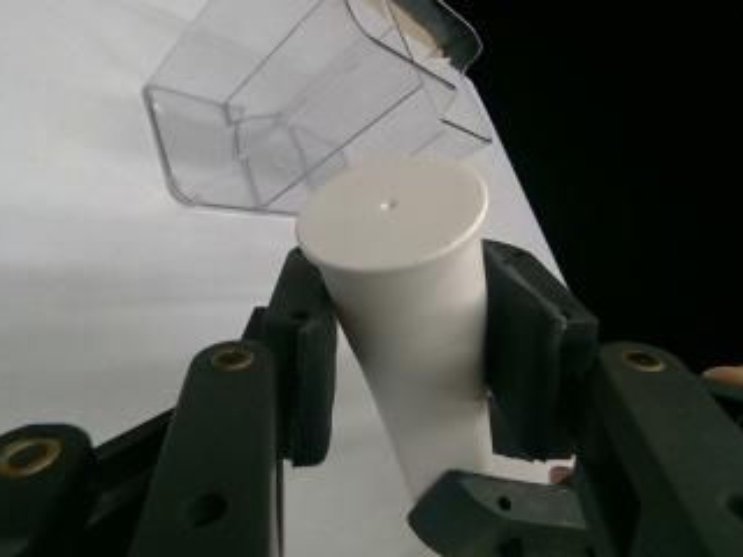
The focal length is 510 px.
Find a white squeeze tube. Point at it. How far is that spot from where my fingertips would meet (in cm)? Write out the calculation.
Where the fingertips would meet: at (414, 312), depth: about 11.4 cm
White squeeze tube: at (391, 221), depth: about 8.1 cm
Ahead = object depth - fingertip depth = 8.1 - 11.4 = -3.3 cm
Right of the fingertips: about -0.6 cm
Down from the fingertips: about -1.7 cm
Total distance = sqrt(ahead^2 + right^2 + down^2) = sqrt((-3.3)^2 + (-0.6)^2 + (-1.7)^2) = 3.8 cm
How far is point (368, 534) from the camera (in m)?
0.20
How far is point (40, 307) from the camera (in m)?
0.15
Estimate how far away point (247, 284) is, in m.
0.21
